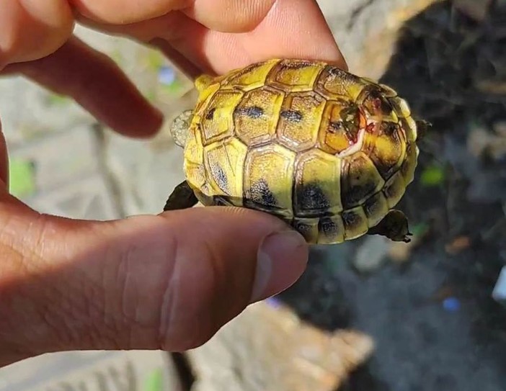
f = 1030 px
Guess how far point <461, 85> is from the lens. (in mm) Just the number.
271
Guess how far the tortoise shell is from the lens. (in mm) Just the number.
200
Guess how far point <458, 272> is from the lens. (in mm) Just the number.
256
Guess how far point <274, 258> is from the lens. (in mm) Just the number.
182
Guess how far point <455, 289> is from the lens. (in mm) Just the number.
254
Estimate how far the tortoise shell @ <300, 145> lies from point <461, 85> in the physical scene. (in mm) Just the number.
86
